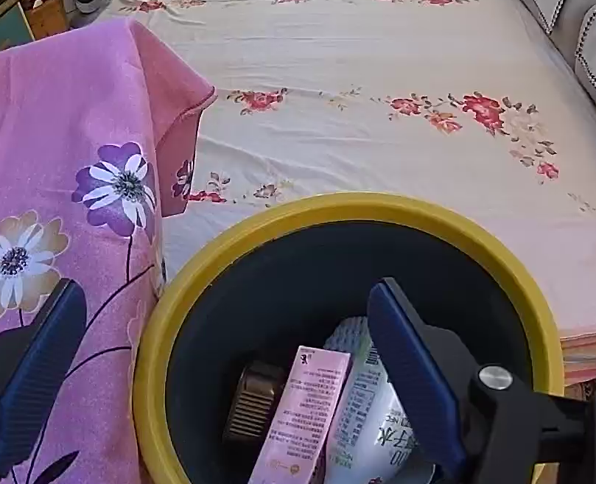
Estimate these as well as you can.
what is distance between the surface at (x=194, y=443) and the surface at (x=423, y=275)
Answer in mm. 180 millimeters.
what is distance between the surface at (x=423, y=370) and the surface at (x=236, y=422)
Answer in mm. 248 millimeters.
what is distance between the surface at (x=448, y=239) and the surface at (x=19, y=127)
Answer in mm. 318 millimeters.
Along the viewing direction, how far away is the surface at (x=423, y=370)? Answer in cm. 8.9 centimeters.
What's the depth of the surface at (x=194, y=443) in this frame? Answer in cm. 25.0 centimeters.
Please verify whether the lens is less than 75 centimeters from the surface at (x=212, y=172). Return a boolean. False
